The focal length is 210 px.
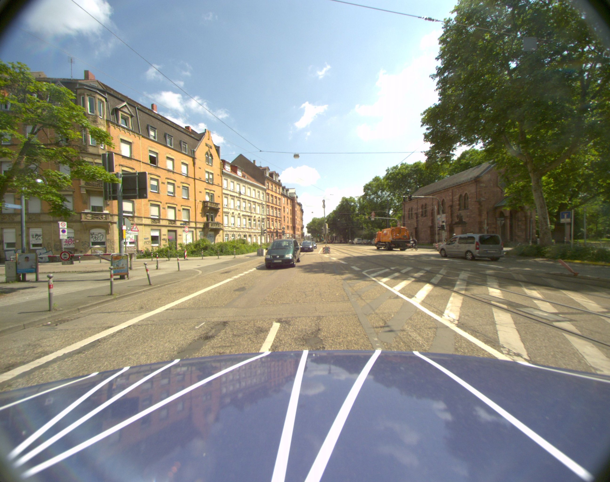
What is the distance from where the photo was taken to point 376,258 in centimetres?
1955

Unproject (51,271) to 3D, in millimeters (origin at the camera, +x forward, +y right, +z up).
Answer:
(14882, -17674, -1958)

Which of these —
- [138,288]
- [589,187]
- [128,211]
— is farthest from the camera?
[589,187]

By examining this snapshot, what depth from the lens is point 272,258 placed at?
1214 centimetres

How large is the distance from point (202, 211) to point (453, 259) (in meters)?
34.2

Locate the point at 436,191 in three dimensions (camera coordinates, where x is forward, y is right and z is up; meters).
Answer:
(38.11, 23.13, 9.14)

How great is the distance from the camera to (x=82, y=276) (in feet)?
40.0

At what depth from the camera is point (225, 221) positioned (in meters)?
39.9

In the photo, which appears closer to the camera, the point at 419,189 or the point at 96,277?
the point at 96,277

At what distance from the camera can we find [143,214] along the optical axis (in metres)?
26.5

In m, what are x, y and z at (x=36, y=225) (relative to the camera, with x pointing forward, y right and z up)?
(21.60, -27.16, 1.84)

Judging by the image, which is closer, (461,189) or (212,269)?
(212,269)

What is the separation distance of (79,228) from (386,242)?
3478cm

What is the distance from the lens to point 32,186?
26.2 ft

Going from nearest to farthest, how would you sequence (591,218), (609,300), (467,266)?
(609,300)
(467,266)
(591,218)

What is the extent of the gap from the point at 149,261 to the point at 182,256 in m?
3.14

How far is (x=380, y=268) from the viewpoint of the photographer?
1280cm

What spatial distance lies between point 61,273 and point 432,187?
51.4 meters

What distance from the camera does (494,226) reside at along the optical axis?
30.0 m

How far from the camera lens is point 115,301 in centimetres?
666

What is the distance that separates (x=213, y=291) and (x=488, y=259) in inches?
604

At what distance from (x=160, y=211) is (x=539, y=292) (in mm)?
34921

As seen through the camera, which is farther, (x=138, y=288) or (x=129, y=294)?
(x=138, y=288)
